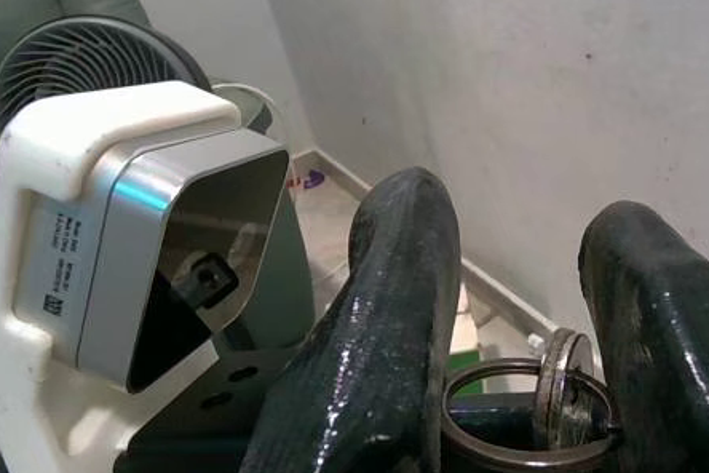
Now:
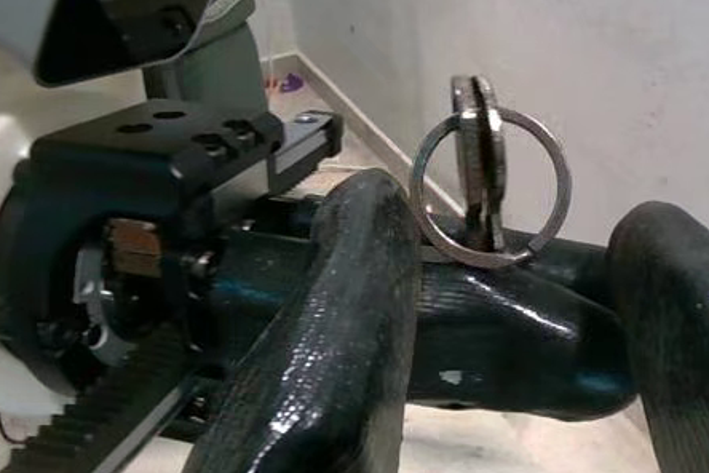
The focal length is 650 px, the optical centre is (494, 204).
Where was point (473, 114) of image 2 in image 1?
moved
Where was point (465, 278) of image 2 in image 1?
moved
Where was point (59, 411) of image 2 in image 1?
out of view
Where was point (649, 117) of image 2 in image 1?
[665, 172]
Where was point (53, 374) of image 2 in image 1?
out of view
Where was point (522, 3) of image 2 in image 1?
[525, 79]
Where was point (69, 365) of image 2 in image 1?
out of view
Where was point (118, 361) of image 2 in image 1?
out of view
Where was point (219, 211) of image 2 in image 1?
hidden
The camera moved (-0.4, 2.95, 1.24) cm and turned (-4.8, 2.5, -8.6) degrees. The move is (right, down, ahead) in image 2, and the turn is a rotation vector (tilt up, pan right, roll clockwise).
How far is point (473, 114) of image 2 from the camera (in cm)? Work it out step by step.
Same point in image 1: it moved, so can't triangulate
Depth by eye ≈ 10.0 cm
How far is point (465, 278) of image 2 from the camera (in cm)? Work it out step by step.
Same point in image 1: it moved, so can't triangulate
Depth by eye ≈ 10.9 cm
